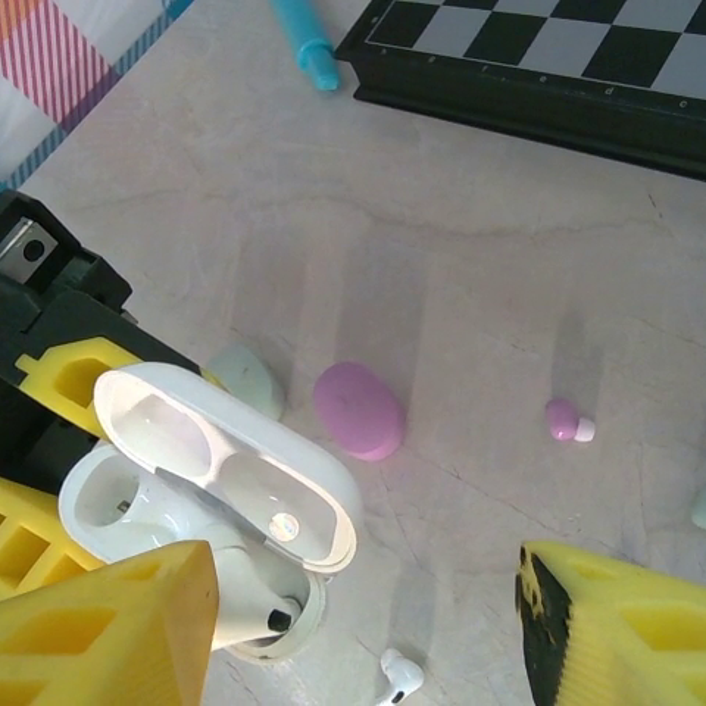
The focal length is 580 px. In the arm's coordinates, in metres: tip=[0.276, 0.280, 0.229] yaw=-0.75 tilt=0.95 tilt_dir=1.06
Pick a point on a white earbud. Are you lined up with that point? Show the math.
White earbud: at (406, 677)
Going straight down, the gripper lands at: (510, 612)
Error right in the image ≈ -0.051 m
Error up in the image ≈ -0.027 m
Image right, in the arm's axes = (cos(yaw), sin(yaw)) = (cos(-0.75), sin(-0.75)) = (0.732, -0.682)
Image up, in the arm's axes = (-sin(yaw), cos(yaw)) = (0.682, 0.732)
Move = error right × image right + error up × image up = -0.051 × (0.732, -0.682) + (-0.027) × (0.682, 0.732) = (-0.056, 0.015) m
Target = tip + move = (0.276, 0.280) + (-0.056, 0.015) = (0.220, 0.295) m
Length of the move = √((-0.056)² + 0.015²) = 0.058 m
Lined up (within 0.02 m)? 0.058 ≥ 0.02, so no
